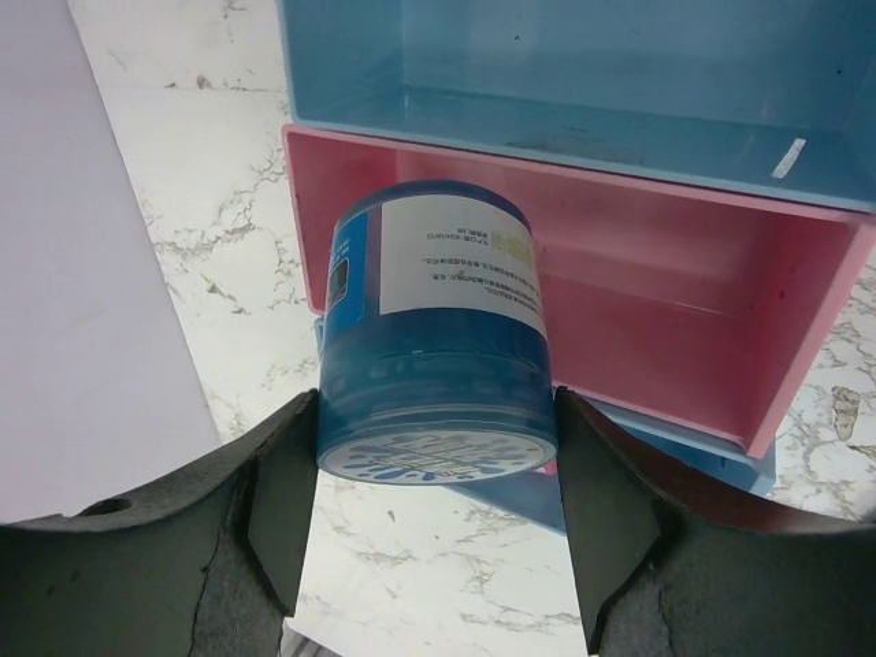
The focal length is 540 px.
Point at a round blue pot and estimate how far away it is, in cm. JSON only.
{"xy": [435, 329], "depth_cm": 12.0}
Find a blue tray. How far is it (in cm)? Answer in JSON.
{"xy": [575, 82], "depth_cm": 19.5}
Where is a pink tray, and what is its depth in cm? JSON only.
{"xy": [685, 308], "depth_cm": 21.6}
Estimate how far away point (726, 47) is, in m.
0.170
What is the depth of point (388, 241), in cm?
13.2
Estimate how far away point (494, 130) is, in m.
0.164
